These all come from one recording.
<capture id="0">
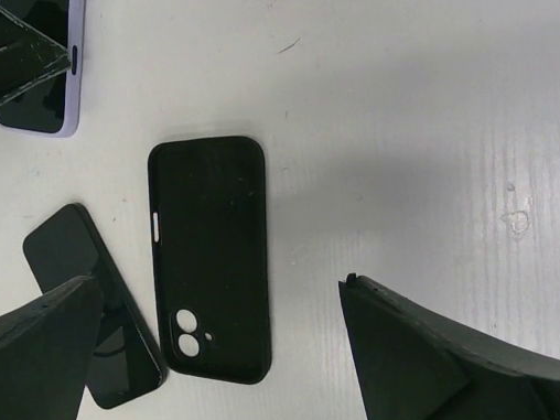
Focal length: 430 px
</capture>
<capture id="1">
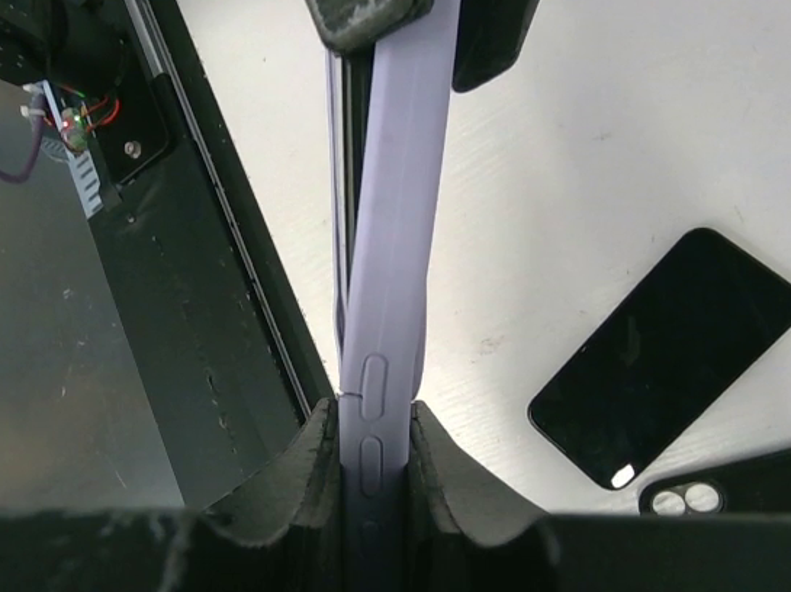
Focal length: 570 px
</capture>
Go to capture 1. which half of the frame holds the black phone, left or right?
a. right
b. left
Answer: a
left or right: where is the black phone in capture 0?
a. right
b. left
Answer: b
